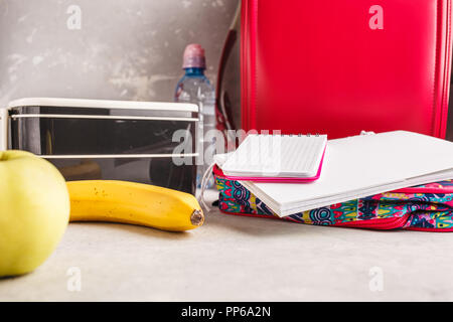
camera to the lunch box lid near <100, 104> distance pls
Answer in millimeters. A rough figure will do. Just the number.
551
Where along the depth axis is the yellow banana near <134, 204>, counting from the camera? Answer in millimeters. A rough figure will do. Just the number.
505
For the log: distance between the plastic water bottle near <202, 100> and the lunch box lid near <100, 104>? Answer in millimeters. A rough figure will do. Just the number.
240
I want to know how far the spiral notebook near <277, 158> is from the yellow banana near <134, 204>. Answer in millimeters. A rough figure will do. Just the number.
134
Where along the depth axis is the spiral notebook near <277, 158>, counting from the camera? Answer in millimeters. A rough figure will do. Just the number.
517
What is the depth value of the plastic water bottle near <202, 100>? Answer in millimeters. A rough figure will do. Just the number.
772
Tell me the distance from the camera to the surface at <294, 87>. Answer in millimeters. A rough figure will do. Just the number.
643
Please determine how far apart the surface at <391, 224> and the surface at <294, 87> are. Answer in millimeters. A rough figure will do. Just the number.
214
